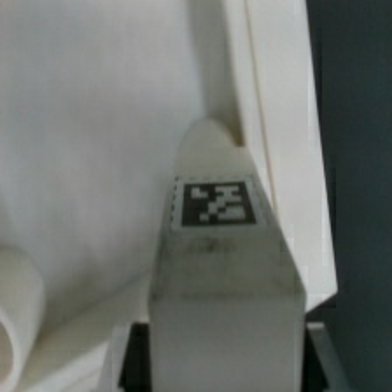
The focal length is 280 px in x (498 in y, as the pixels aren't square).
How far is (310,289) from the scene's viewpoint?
12.8 cm

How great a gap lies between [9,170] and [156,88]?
0.257 feet

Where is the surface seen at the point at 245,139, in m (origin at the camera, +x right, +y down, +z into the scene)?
(0.019, -0.013, 0.114)

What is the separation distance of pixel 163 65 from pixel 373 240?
128 mm

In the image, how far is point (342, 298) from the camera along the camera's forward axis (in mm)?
164

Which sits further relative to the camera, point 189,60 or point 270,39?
point 189,60

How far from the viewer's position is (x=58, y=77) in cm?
13.1

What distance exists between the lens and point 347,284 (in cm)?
16.2

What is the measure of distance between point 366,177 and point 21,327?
179mm

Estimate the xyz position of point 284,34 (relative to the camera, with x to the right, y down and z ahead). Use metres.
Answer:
(0.032, -0.034, 0.105)

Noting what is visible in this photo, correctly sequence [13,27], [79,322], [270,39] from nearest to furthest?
[270,39], [13,27], [79,322]

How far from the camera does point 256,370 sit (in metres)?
0.061

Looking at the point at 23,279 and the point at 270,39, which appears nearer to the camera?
the point at 270,39

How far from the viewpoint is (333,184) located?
14.8 cm

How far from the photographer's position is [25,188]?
14.2cm

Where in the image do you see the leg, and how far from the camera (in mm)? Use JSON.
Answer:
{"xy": [23, 300], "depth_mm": 136}

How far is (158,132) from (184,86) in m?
0.018

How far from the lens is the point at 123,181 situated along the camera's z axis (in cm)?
14.2
